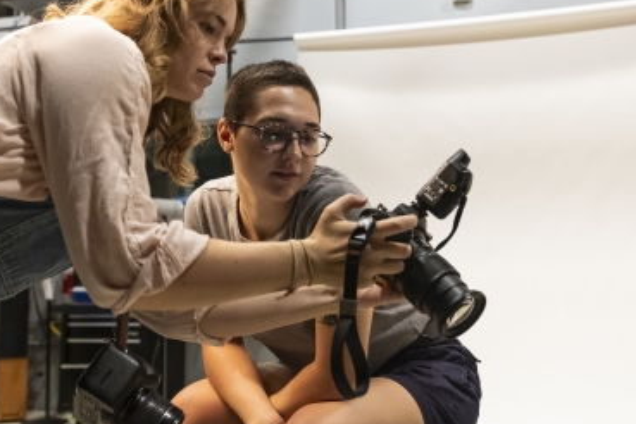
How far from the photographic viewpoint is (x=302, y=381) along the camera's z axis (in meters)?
1.19

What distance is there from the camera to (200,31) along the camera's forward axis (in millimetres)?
935

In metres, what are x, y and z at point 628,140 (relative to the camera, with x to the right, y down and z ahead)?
(1.05, -0.24, 2.39)

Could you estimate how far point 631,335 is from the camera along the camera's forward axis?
2.29 m

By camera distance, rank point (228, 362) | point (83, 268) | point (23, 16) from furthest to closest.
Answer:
point (23, 16)
point (228, 362)
point (83, 268)

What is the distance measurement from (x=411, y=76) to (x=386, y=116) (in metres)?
0.17

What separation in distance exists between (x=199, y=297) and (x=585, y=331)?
73.9 inches

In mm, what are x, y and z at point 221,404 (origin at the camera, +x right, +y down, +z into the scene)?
(-163, 327, 1258)

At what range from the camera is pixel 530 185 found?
2453 millimetres

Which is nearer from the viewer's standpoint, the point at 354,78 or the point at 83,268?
the point at 83,268

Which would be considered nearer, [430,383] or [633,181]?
[430,383]

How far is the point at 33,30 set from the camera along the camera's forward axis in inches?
29.8

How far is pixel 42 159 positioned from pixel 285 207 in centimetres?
60

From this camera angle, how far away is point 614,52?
7.87 feet

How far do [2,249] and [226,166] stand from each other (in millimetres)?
3949

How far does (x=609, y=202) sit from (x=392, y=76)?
88cm

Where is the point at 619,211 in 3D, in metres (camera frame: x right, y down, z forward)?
(1.01, 0.00, 2.36)

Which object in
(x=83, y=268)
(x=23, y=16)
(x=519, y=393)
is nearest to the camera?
(x=83, y=268)

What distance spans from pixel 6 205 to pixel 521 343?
1963 mm

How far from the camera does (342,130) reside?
8.60 feet

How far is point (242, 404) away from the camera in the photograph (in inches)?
47.2

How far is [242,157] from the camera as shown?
129cm
